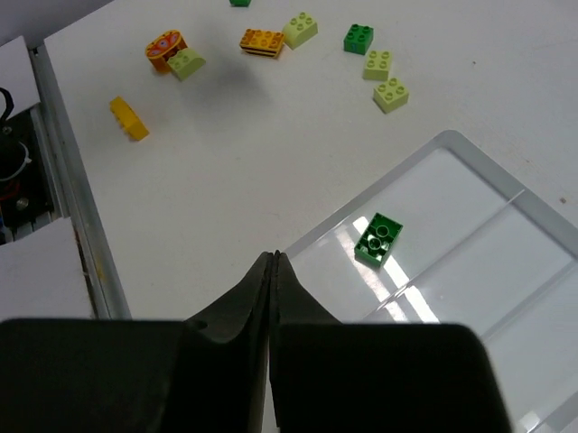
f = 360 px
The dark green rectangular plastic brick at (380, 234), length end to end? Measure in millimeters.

~52mm

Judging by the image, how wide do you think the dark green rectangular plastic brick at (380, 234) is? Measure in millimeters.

~33mm

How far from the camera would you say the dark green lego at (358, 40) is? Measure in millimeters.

~480mm

